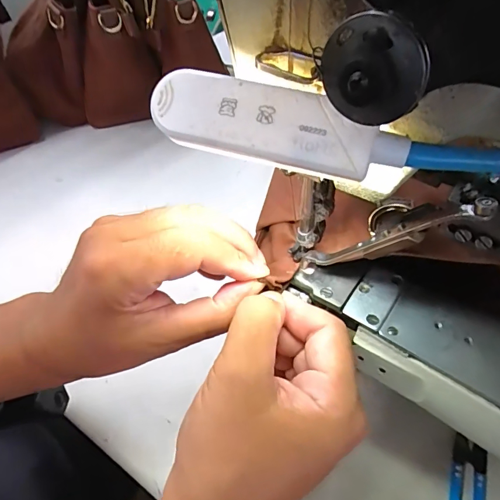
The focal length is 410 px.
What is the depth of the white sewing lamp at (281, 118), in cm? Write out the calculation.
Edges: (151, 95), (409, 154)
Physical span ≈ 8.6 cm
Span in pixels = √((409 - 151)² + (154 - 95)²) = 265 px
Depth = focal length × physical span / span in pixels = 410 × 8.6 / 265 = 13.3 cm
